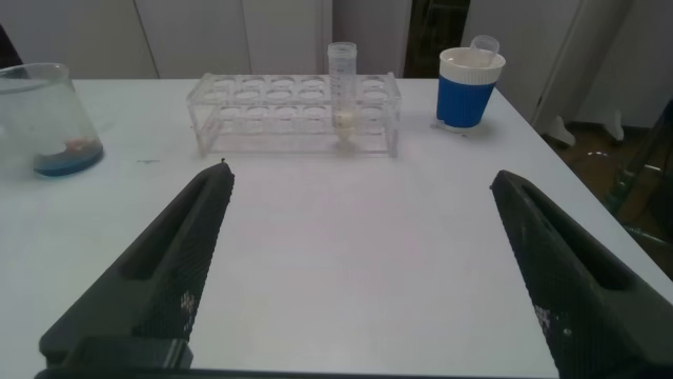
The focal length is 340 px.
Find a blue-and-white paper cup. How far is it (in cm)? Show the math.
Location: (466, 82)
Edges: (439, 88), (491, 91)
Apparent size = sqrt((491 - 439)**2 + (91 - 88)**2) = 52 px
Real size ~ 6.3 cm
Depth = focal length * real size / apparent size = 340 * 6.3 / 52 = 41.2 cm
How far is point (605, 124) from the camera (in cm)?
179.9
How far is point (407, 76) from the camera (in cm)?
247.5
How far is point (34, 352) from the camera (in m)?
0.230
